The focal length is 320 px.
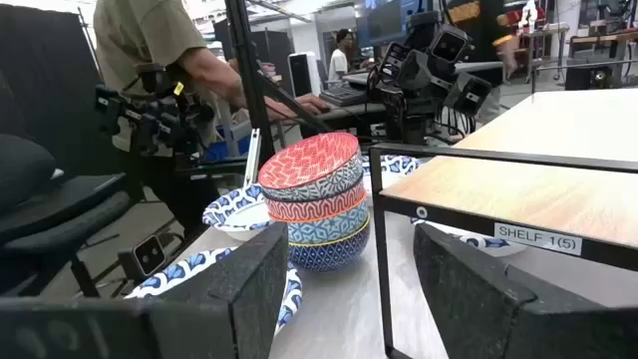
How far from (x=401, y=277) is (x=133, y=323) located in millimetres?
350

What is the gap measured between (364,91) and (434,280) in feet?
4.51

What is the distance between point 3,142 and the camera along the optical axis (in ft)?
2.83

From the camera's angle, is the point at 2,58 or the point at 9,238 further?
the point at 2,58

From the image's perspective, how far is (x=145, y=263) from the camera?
0.42 metres

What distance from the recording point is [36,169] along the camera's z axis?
34.10 inches

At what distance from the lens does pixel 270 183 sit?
38.5 centimetres

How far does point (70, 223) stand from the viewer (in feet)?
2.43

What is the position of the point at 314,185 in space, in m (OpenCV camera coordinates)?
(-0.009, 0.005, 0.350)

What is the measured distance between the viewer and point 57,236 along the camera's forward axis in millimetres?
707

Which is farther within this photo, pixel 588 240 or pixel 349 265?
pixel 349 265

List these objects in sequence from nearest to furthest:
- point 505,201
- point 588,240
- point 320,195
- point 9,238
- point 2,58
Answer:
point 588,240 < point 505,201 < point 320,195 < point 9,238 < point 2,58

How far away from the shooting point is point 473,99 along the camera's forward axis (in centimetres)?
53.9

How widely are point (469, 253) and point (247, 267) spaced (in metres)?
0.05

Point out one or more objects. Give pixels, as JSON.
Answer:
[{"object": "person", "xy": [159, 50]}]

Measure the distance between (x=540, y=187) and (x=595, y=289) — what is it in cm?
18.0

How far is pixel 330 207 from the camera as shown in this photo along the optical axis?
1.173ft

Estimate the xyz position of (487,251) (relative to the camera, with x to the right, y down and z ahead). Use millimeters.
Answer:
(188, 80, 366)
